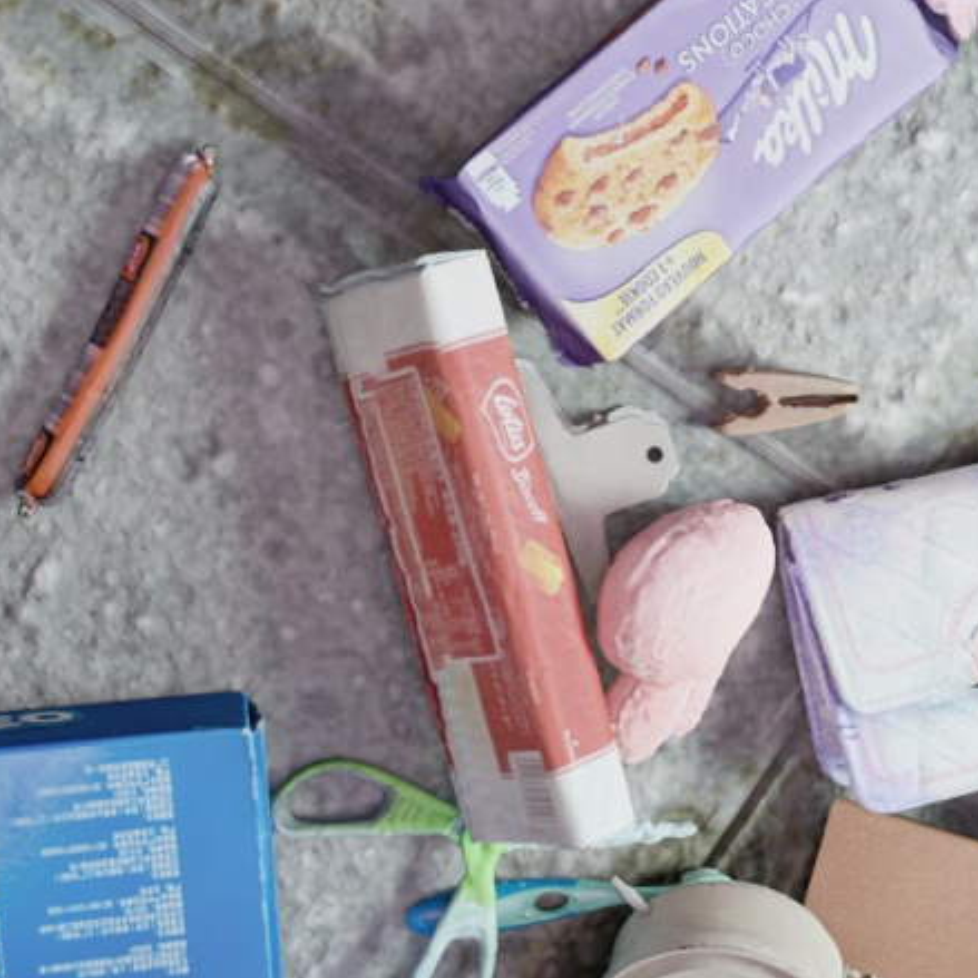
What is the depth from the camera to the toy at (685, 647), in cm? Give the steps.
Edges: (759, 509), (621, 758)
Physical size parallel to the image plane ≈ 11.0 cm
Apparent size = √((759 − 621)² + (758 − 509)²) = 285 px
Focal length ≈ 2040 px
Depth = focal length × physical size / apparent size = 2040 × 11.0 / 285 = 78.7 cm
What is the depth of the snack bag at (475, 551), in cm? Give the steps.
Edges: (407, 263), (566, 850)
Physical size parallel to the image plane ≈ 22.7 cm
Apparent size = √((566 − 407)² + (850 − 263)²) = 608 px
Depth = focal length × physical size / apparent size = 2040 × 22.7 / 608 = 76.2 cm
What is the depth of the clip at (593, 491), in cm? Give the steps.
Edges: (518, 362), (591, 612)
Physical size parallel to the image plane ≈ 10.3 cm
Apparent size = √((591 − 518)² + (612 − 362)²) = 260 px
Depth = focal length × physical size / apparent size = 2040 × 10.3 / 260 = 80.8 cm
